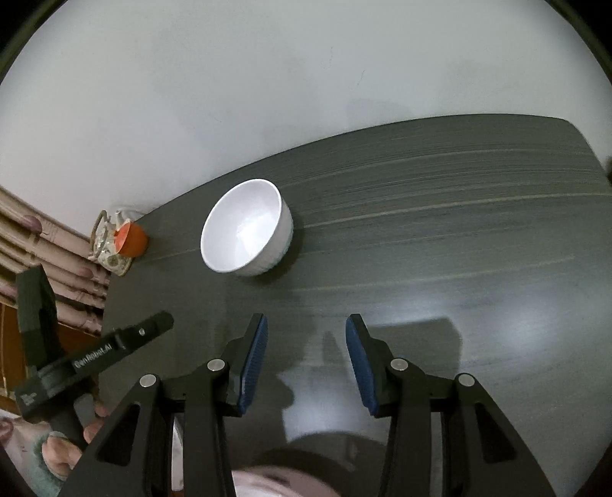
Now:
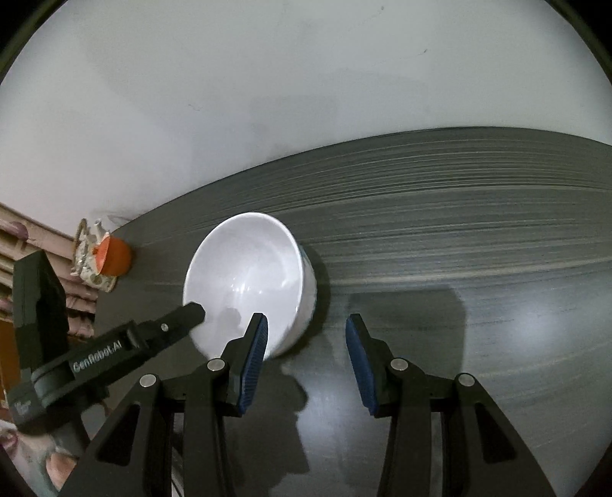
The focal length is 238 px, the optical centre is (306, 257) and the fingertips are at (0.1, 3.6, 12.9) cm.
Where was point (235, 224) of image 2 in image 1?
[240, 196]
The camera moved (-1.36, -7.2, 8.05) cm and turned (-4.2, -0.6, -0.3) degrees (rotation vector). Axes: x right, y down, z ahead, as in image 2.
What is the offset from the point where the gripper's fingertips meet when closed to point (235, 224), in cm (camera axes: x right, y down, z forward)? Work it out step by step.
Same point in image 1: (240, 196)
Lens distortion: too large to triangulate
Depth ≈ 18.5 cm
Right of the camera ≈ -5.7 cm
Down from the camera ≈ -2.6 cm
Offset = (right, down, depth) − fingertips = (-5.7, -2.6, 18.5) − (0.1, 3.6, 12.9) = (-5.8, -6.2, 5.6) cm
Between the fingers? no
